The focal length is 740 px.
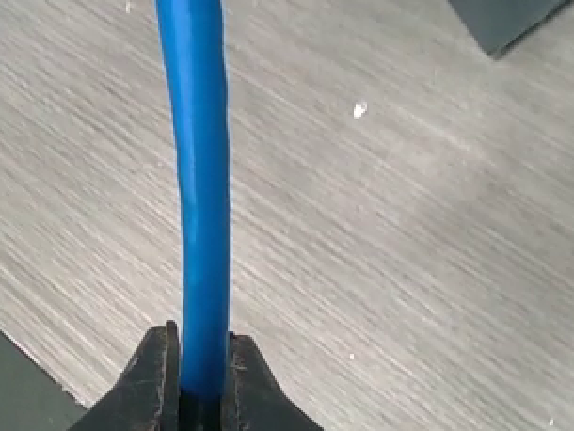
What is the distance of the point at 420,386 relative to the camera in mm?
287

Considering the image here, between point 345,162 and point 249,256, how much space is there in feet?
0.187

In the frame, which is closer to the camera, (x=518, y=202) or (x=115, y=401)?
(x=115, y=401)

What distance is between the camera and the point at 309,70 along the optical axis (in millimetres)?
292

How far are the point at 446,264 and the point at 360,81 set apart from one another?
0.076 metres

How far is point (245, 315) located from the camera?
31.2 cm

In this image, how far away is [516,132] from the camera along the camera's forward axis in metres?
0.266

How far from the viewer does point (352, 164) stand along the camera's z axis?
0.289 m

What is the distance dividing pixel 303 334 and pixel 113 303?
95mm

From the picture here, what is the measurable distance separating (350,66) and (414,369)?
119mm

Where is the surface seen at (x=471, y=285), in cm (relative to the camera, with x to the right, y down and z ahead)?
(6.7, 2.6, 27.6)

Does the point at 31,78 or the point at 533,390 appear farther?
the point at 31,78

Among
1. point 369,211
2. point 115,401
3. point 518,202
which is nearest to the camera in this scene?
point 115,401

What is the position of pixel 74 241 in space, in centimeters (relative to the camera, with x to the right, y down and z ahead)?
(-10.1, 1.3, 34.3)

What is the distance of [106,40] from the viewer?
32.6 cm

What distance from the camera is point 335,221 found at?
0.294m

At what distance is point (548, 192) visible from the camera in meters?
0.264

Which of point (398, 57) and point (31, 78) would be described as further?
point (31, 78)

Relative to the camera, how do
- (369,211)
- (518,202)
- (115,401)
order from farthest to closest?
(369,211), (518,202), (115,401)

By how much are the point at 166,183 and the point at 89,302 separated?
0.072m

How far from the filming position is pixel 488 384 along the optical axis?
0.909ft

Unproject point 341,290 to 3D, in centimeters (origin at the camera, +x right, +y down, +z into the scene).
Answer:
(2.1, 3.0, 29.5)

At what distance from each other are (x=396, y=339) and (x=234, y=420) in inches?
7.98
